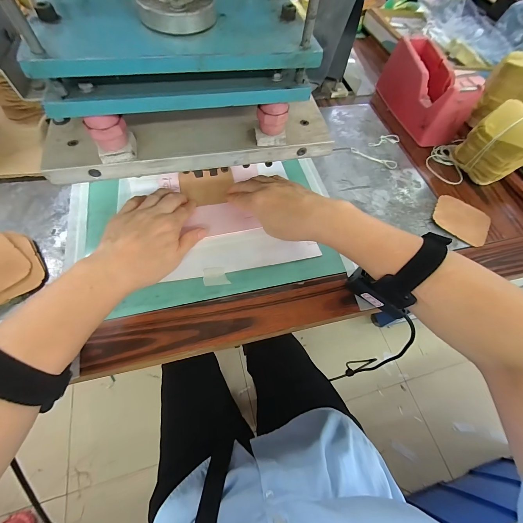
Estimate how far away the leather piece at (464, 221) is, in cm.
38.9
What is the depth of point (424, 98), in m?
0.440
